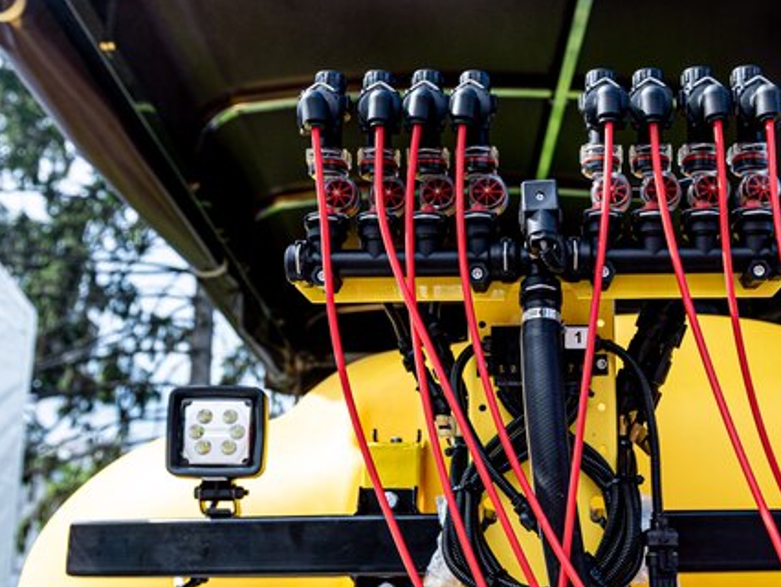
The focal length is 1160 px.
need width of the black plastic fitting at column 543, row 222
(Unit: inches)
Answer:
Just about 1.4 inches.
Can you estimate how wide the work light lens at column 217, row 431 actually is? (Unit: inches)
Answer:
Somewhere near 3.9 inches.
Roughly how long would you say the hose connector at column 325, row 107 is? (Unit: inches)
Answer:
It measures roughly 2.7 inches.
How big is the black plastic fitting at column 543, row 222 along its longest side? (Unit: inches)
Answer:
around 3.3 inches
The hose connector at column 325, row 107 less wide than 4 inches? True or false?
Answer:
true
what depth is the work light lens at column 217, row 431 at
(Unit: inches)
Answer:
48.2 inches.
Estimate how far from the lens the hose connector at column 325, row 107 is. (Unit: inches)
Answer:
Approximately 42.5 inches.
Tell me the distance from the camera to the red hose at column 574, row 457. (Unit: inches)
Answer:
Maybe 40.8 inches.
